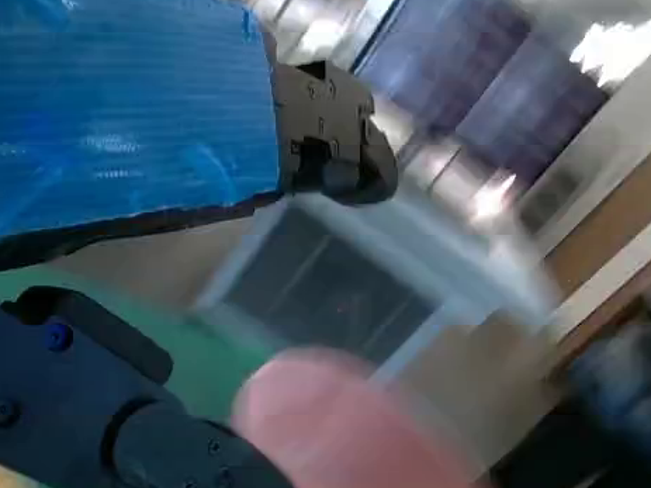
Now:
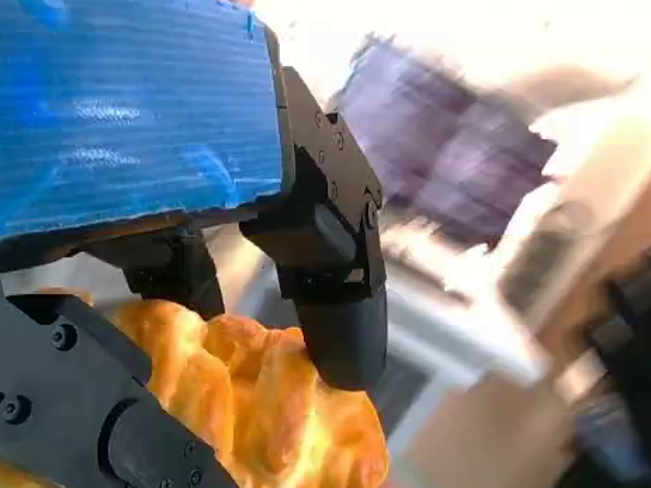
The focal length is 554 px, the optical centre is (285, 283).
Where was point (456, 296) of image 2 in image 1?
[477, 236]
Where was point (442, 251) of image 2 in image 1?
[472, 184]
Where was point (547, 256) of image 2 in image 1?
[563, 191]
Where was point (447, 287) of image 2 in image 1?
[470, 224]
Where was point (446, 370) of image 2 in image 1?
[458, 306]
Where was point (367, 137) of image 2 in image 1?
[411, 58]
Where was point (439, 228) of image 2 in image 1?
[472, 161]
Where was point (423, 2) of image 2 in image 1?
out of view
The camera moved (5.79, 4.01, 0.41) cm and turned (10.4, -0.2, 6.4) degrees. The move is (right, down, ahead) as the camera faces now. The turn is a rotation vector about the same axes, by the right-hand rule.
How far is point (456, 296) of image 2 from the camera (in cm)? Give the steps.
Same point in image 1: (477, 236)
Lens distortion: small
Corrected for the turn = (477, 236) rotated by (-10.4, 0.2, -6.4) degrees = (478, 315)
Parallax in x = 478 − 456 = 22 px
Pixels from centre = 478 − 285 = 193 px
Depth = (focal length × move right − pixels from centre × move ahead) / parallax = (554 × 5.79 − 193 × 0.41) / 22 = (3207.66 − 79.13) / 22 = 3128.53 / 22 = 142.2 cm
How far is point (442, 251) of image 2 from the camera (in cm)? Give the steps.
Same point in image 1: (472, 184)
Lens distortion: small
Corrected for the turn = (472, 184) rotated by (-10.4, 0.2, -6.4) degrees = (464, 265)
Parallax in x = 464 − 442 = 22 px
Pixels from centre = 464 − 285 = 179 px
Depth = (focal length × move right − pixels from centre × move ahead) / parallax = (554 × 5.79 − 179 × 0.41) / 22 = (3207.66 − 73.39) / 22 = 3134.27 / 22 = 142.5 cm
